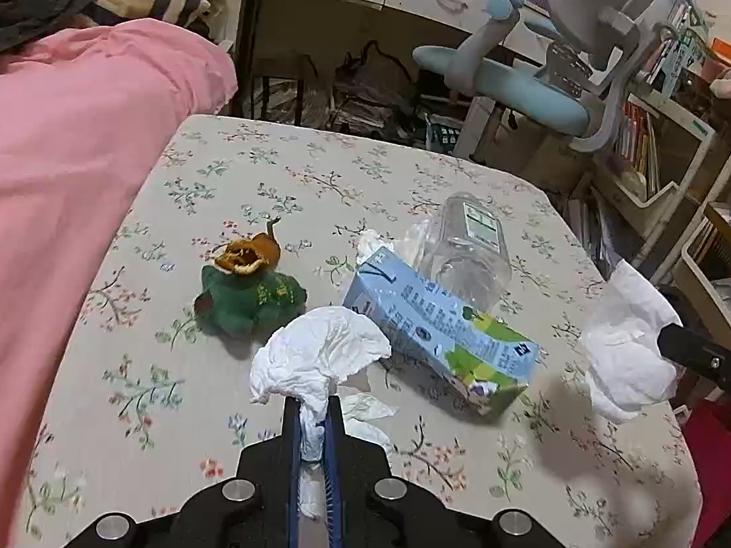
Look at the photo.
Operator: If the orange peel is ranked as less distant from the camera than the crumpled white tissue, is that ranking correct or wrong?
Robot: Wrong.
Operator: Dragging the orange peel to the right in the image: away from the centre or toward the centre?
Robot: Toward the centre.
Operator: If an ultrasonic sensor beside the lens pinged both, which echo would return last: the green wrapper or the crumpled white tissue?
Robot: The green wrapper.
